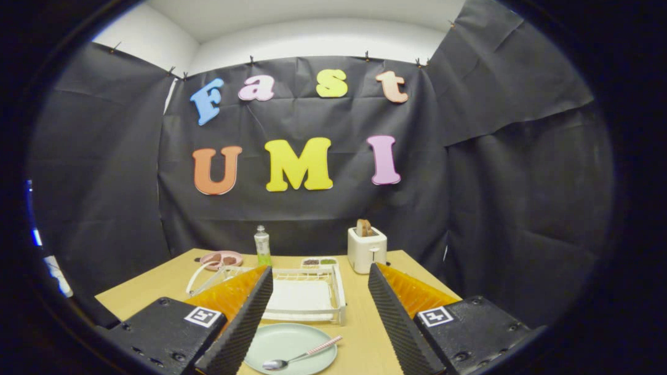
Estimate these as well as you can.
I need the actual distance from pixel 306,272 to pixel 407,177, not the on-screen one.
roughly 0.790 metres
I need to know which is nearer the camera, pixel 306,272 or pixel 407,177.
pixel 306,272
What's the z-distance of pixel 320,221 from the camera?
roughly 1.005 metres
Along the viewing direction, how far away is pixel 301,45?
roughly 1.054 metres
